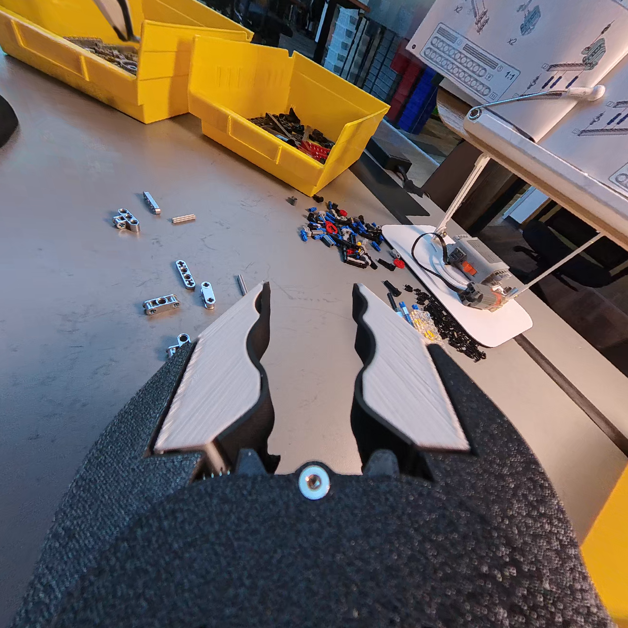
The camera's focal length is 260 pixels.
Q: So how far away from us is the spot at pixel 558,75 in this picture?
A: about 23.5 cm
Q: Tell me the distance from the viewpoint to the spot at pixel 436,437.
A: about 6.4 cm
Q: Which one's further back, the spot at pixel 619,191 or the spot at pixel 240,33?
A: the spot at pixel 240,33
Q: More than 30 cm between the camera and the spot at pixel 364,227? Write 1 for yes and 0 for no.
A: 1
